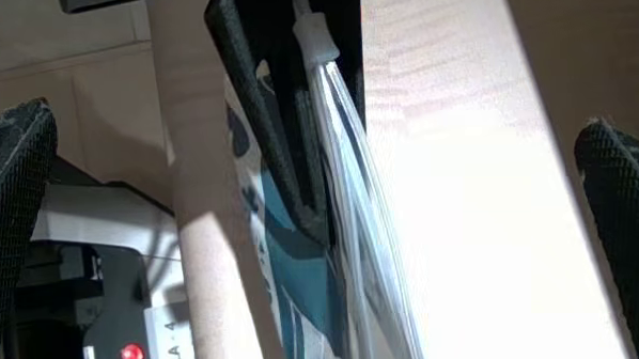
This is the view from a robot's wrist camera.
**In this picture, how far from the camera is the point at column 602, row 94? A rough figure will do. Say it as you would aloud.**
Four hundred two millimetres.

**In this picture, how far from the camera is the point at column 97, row 344? A rough figure will do. Say it as you would aloud.**
Eight hundred twenty-nine millimetres.

**In this picture, how far from the camera is the point at column 87, row 160? A rough figure will do. Say it as you would aloud.**
One thousand one hundred fifty-six millimetres.

**In this picture, how far from the camera is the point at column 498, row 126? A rough figure will do. Say it as you would aloud.**
Three hundred ninety millimetres.

